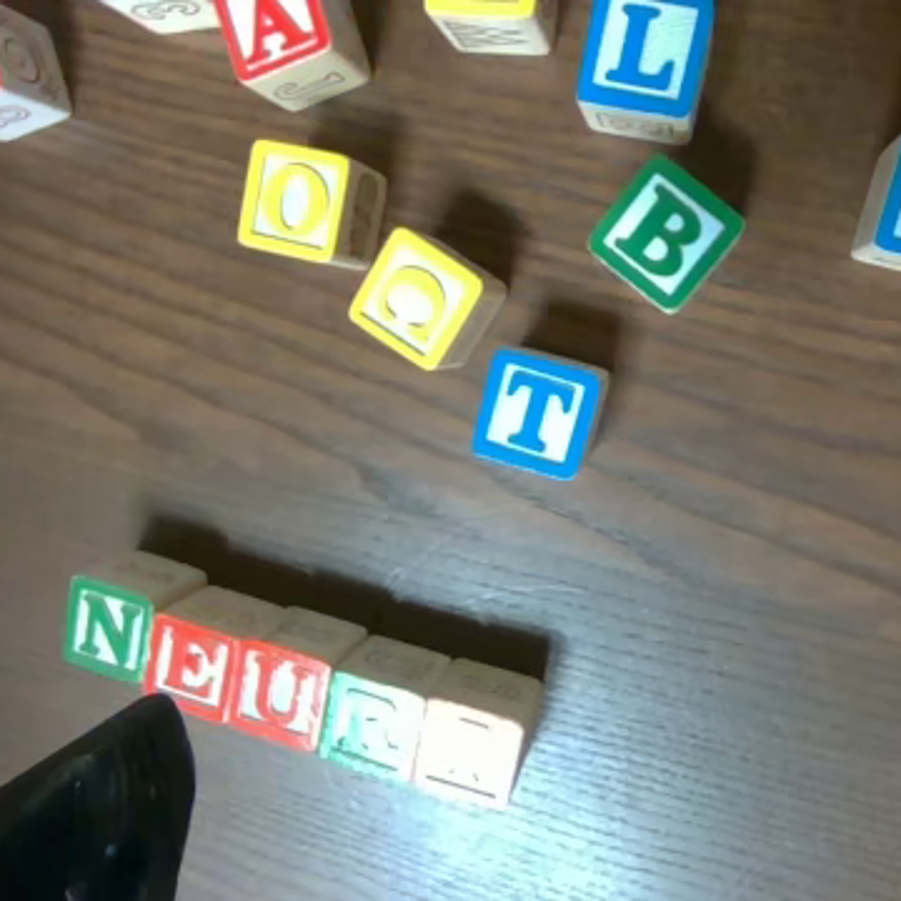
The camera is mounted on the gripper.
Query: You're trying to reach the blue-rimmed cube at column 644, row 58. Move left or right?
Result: right
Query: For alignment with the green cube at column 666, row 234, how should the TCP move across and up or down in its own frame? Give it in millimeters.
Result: right by 32mm and up by 34mm
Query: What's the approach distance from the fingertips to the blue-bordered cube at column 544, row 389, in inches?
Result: ~5.3in
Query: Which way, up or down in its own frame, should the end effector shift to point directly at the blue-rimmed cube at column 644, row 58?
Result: up
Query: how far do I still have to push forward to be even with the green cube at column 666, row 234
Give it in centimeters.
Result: ~14.0cm
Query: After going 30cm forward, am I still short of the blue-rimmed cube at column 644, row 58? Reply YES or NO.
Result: NO
